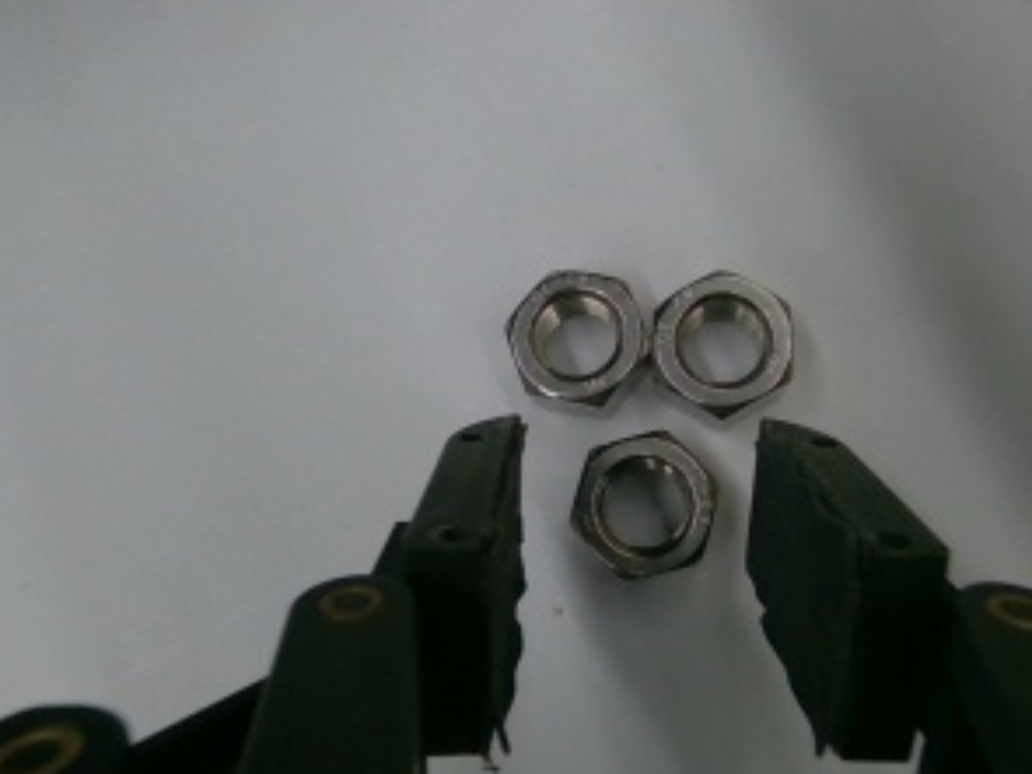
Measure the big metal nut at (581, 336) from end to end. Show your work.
Real size ≈ 2.2 cm
Endpoints: (529, 389), (628, 290)
Apparent size = √((628 - 529)² + (389 - 290)²) = 140 px
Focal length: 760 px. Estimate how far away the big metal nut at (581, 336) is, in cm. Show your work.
Distance = focal length × real size / apparent size = 760 × 2.2 / 140 = 11.9 cm
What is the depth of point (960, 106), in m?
0.127
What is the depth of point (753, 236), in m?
0.128
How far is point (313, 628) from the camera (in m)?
0.065
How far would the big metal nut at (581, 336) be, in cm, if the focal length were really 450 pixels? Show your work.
Distance = focal length × real size / apparent size = 450 × 2.2 / 140 = 7.1 cm
